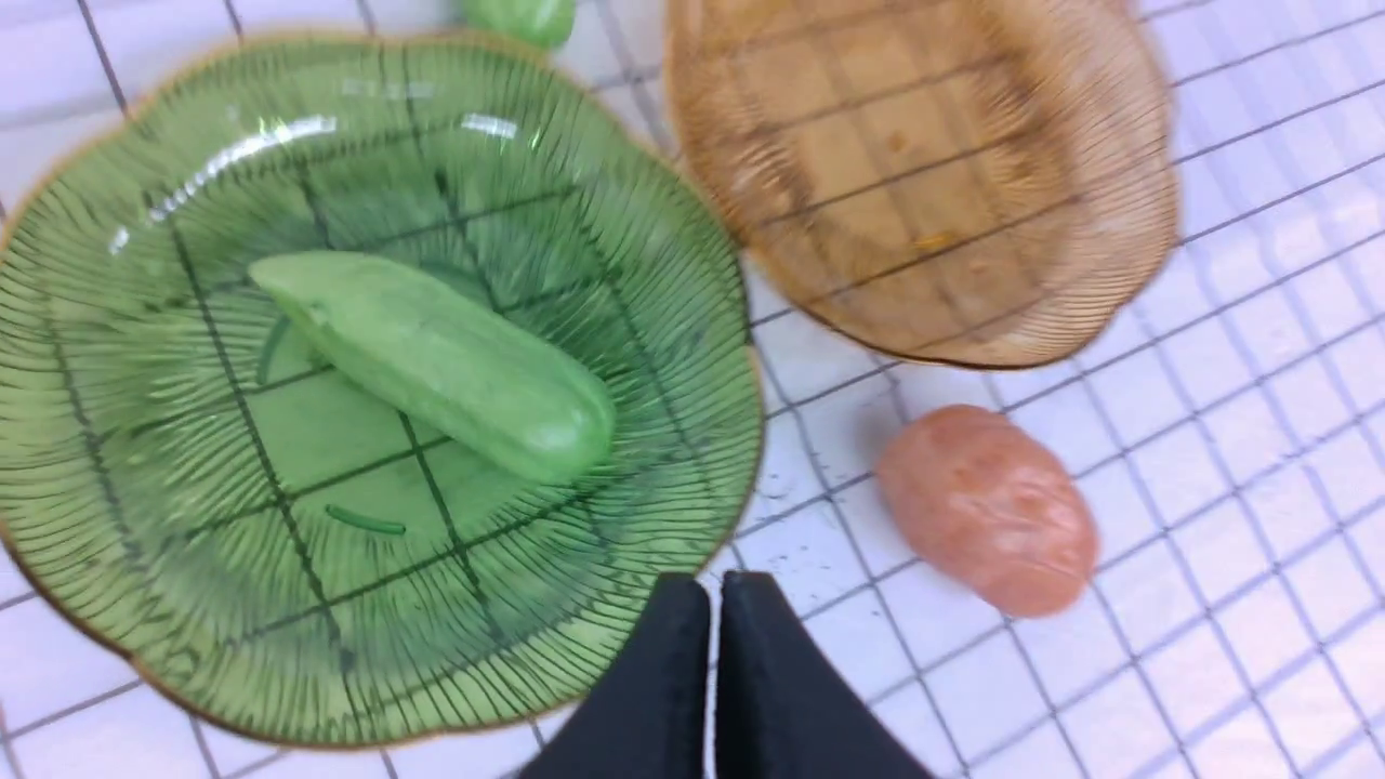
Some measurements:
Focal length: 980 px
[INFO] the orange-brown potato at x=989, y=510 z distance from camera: 35.6 cm
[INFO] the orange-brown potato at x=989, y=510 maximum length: 9.0 cm
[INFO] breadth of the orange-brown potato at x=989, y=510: 6.1 cm
